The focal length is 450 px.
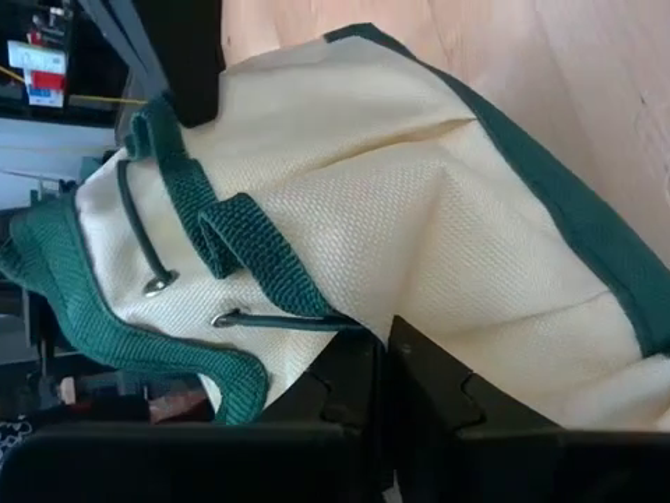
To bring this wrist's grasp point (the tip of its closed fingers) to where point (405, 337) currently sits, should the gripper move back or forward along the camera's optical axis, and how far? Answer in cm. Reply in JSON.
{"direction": "back", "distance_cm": 1.9}

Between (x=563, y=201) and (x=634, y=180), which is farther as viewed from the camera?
(x=634, y=180)

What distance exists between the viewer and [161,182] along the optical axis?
4.38 inches

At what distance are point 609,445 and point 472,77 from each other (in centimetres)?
21.9

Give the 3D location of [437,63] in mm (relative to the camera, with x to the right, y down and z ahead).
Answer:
(54, -100, 241)

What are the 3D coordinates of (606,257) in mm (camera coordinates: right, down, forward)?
(76, 2, 127)

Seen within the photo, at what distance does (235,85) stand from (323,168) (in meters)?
0.042

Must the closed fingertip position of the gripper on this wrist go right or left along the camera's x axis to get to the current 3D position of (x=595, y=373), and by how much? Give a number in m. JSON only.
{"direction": "right", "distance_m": 0.063}

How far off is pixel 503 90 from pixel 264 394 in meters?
0.177

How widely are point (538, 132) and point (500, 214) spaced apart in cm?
10.1

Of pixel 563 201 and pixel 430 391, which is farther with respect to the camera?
pixel 563 201

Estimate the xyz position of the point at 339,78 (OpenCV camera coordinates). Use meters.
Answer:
(0.001, -0.050, 0.130)

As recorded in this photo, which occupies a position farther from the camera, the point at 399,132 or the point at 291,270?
the point at 399,132

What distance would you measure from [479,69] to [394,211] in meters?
0.150

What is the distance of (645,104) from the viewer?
0.164 metres

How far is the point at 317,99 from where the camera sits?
12.6 centimetres

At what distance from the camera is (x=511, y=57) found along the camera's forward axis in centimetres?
20.6

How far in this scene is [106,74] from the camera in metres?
3.622

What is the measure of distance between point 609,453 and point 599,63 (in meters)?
0.185

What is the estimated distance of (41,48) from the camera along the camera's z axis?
6.647ft

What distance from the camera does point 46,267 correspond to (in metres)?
0.117

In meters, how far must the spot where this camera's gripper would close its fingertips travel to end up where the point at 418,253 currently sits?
0.023

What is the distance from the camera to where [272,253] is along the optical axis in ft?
0.317

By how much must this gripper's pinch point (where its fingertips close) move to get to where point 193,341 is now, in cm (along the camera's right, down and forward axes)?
(-4.5, 0.3, 0.3)

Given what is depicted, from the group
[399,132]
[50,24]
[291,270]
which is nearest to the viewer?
[291,270]

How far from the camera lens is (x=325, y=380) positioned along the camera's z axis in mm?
71

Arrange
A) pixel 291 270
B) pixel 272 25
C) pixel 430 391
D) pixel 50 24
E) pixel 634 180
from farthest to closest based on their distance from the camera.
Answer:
1. pixel 50 24
2. pixel 272 25
3. pixel 634 180
4. pixel 291 270
5. pixel 430 391
